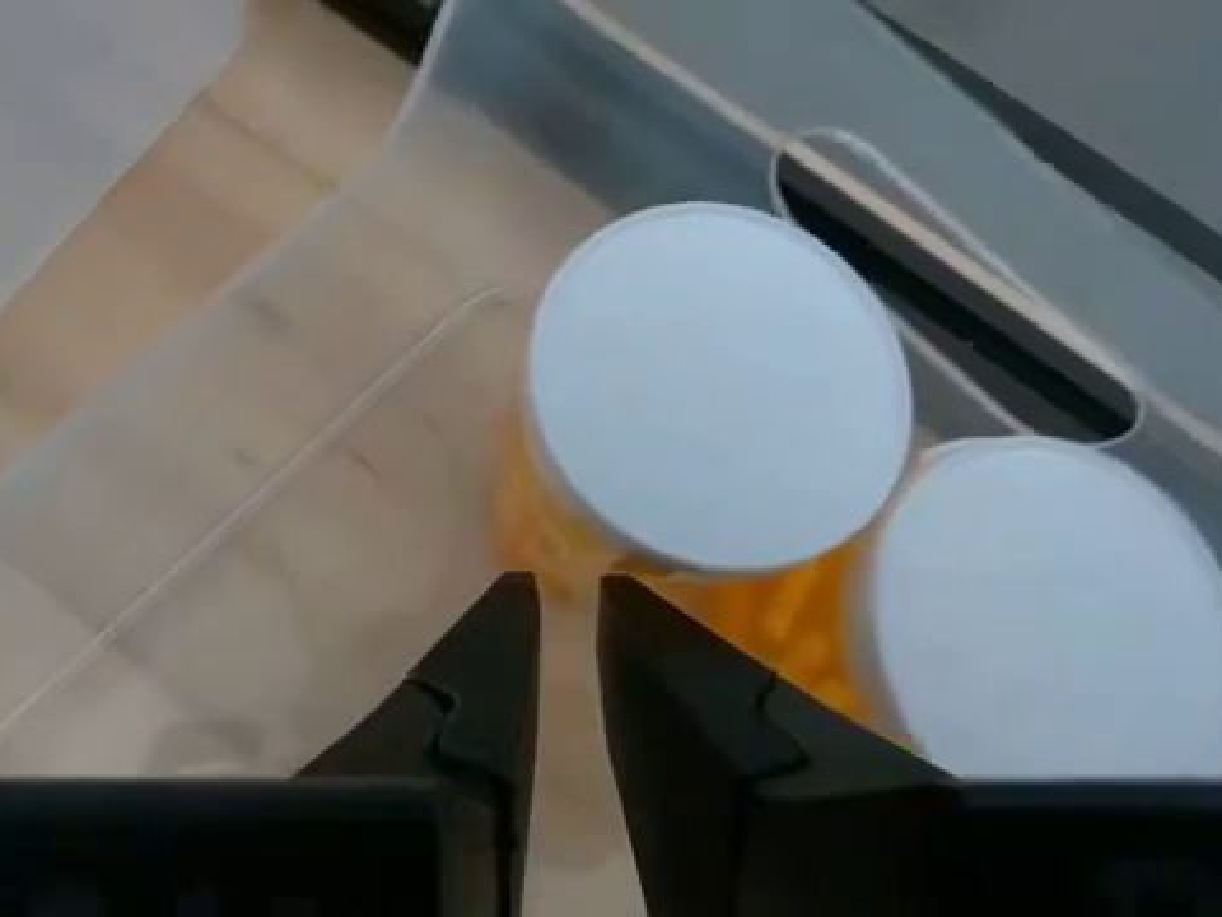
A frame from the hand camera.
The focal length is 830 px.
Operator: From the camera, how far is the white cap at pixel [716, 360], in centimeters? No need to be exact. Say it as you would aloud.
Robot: Nine centimetres
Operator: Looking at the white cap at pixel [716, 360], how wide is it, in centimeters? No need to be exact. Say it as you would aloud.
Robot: Four centimetres
